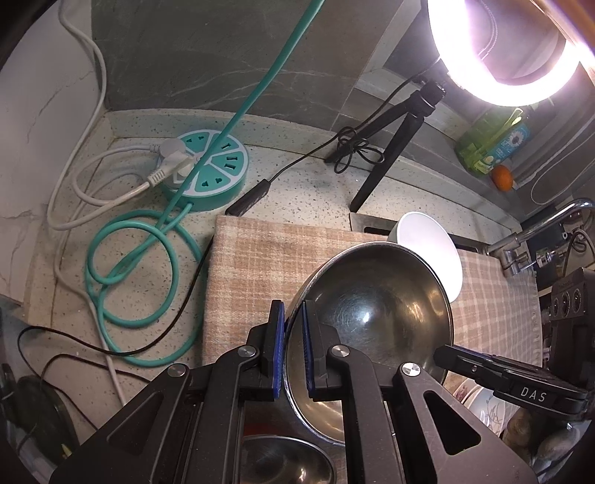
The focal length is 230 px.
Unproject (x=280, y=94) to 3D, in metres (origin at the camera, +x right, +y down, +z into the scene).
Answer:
(-0.017, -0.199, 0.250)

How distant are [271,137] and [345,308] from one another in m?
0.26

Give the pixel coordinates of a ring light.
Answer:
[502,48]

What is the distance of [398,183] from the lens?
387mm

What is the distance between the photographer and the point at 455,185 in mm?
387

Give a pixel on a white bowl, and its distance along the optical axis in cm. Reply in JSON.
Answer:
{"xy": [431, 253], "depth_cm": 21.6}

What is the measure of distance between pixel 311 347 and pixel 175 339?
0.567 feet

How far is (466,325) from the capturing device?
0.26 metres

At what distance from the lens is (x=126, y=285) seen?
19.4cm

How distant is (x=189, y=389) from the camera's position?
0.202 feet

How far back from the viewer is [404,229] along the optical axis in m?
0.21

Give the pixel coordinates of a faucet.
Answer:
(509, 242)

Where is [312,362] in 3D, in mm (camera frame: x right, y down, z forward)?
(7, 41, 75)

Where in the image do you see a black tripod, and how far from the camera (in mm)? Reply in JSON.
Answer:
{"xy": [386, 149], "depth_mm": 245}

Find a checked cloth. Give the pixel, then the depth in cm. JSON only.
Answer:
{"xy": [252, 261], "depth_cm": 21.3}

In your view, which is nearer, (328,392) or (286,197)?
(328,392)

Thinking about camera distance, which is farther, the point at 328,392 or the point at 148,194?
the point at 148,194

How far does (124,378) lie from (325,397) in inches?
8.60

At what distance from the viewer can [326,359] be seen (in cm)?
7.7

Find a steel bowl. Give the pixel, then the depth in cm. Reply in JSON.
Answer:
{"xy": [372, 309], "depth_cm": 16.9}

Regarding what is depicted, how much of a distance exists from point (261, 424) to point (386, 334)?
134mm

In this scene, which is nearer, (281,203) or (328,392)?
(328,392)

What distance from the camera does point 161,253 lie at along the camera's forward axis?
221mm
